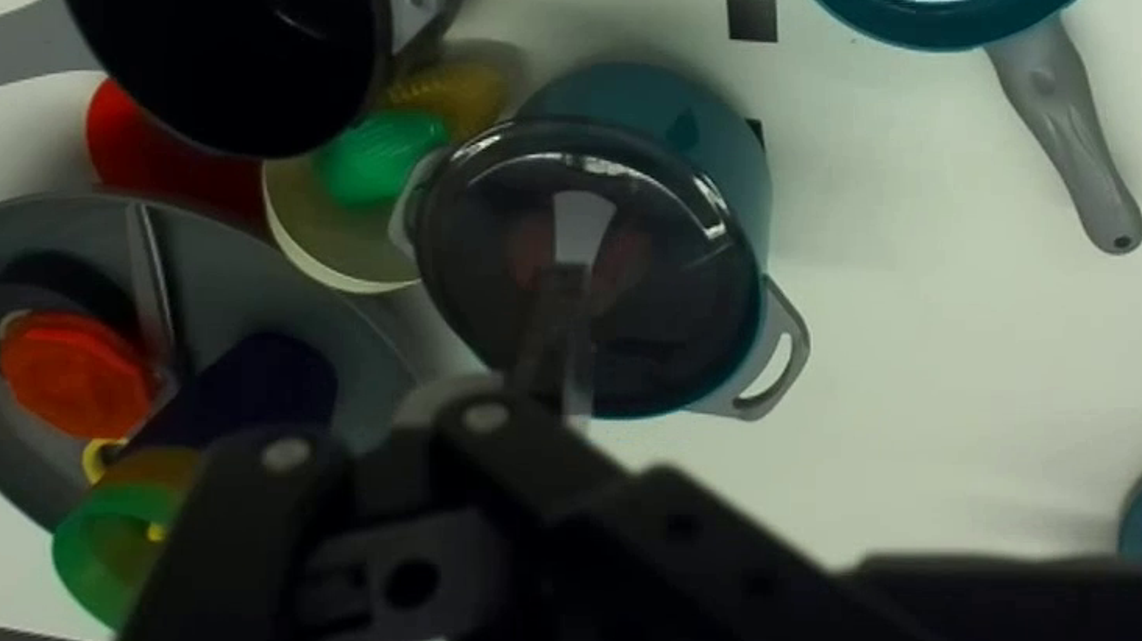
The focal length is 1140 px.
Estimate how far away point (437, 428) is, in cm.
11.3
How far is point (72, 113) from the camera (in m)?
0.484
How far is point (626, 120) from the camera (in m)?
0.371
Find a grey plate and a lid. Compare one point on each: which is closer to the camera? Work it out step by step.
Grey plate: pixel (239, 295), depth ≈ 49.9 cm
Lid: pixel (676, 290), depth ≈ 37.3 cm
Depths: 37.3 < 49.9
Closer: lid
